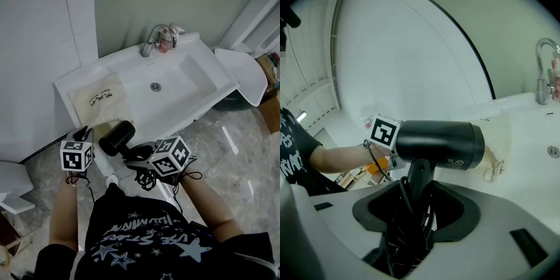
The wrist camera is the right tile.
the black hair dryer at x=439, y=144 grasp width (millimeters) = 65
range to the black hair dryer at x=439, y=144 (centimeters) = 10.3
